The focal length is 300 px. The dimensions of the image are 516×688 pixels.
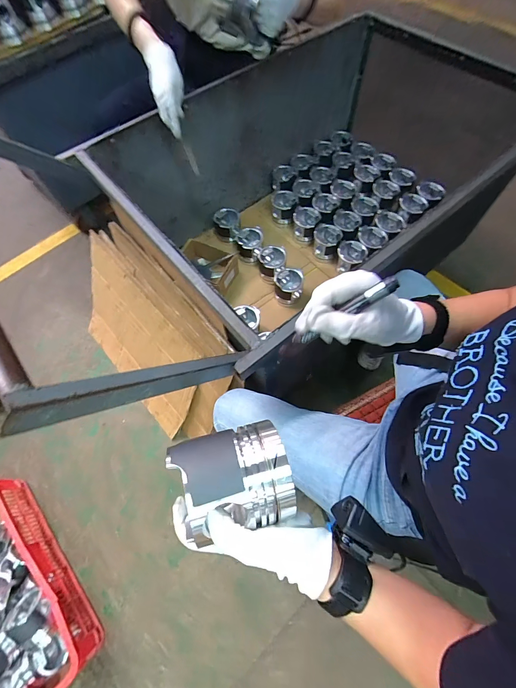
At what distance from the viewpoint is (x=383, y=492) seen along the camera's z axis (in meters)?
0.47

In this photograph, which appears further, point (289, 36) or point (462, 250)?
point (462, 250)

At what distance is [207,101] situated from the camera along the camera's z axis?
84.6 cm

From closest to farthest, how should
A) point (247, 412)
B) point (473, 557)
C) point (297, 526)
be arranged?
1. point (473, 557)
2. point (297, 526)
3. point (247, 412)

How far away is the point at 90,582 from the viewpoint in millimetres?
925

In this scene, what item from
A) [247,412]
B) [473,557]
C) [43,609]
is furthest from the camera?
[43,609]

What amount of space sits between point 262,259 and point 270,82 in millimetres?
598

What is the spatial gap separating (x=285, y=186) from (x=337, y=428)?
98.2 cm

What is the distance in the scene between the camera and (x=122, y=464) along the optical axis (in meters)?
1.11

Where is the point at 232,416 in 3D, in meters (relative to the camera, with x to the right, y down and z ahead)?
(-0.055, 0.156, 0.643)

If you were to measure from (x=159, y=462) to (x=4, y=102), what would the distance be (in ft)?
4.30

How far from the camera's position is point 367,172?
1185mm

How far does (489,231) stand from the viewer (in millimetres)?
1101

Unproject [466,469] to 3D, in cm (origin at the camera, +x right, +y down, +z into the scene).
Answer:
(16.8, 10.1, 24.1)

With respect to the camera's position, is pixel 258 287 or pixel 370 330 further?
pixel 258 287

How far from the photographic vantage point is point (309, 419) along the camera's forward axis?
58.9 centimetres

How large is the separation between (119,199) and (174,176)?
357 mm

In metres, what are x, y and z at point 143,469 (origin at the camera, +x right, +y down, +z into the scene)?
(-0.427, 0.468, 1.118)

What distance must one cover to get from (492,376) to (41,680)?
50.40 inches

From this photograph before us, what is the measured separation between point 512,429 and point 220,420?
1.723 feet

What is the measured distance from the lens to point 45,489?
1.07m

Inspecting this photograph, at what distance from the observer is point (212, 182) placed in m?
1.06
